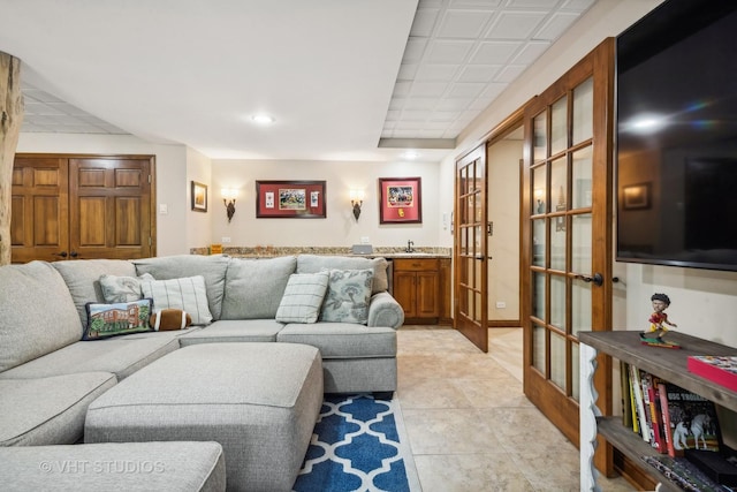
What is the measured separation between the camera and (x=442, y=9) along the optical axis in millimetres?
2037

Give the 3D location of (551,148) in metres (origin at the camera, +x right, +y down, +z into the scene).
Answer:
(1.11, -0.60, 2.22)

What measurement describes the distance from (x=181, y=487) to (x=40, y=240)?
5063mm

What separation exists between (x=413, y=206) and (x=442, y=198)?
1.43 feet

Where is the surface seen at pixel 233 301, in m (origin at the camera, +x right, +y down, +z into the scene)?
(-1.06, 0.43, 2.86)

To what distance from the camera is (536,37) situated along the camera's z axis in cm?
230

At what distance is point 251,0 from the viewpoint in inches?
71.9

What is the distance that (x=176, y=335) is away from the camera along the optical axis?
233 cm

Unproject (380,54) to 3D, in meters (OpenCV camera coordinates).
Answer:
(0.08, -1.23, 2.34)

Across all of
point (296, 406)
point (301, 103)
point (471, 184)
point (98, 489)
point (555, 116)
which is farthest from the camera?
point (471, 184)

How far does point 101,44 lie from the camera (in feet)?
7.29

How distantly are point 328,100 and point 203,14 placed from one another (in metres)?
1.28

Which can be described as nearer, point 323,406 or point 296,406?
point 296,406

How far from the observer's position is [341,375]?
2.44 meters

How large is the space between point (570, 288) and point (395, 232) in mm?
3476

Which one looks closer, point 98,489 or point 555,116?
point 98,489

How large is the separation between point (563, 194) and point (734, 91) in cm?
107

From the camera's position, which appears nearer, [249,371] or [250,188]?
[249,371]

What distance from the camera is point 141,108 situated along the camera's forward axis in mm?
3303

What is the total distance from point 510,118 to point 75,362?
10.7 feet

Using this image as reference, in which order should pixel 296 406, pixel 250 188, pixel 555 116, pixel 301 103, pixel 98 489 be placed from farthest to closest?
pixel 250 188 > pixel 301 103 > pixel 555 116 > pixel 296 406 > pixel 98 489

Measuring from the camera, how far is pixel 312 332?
243 centimetres

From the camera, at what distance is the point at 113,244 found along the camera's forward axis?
4.54m
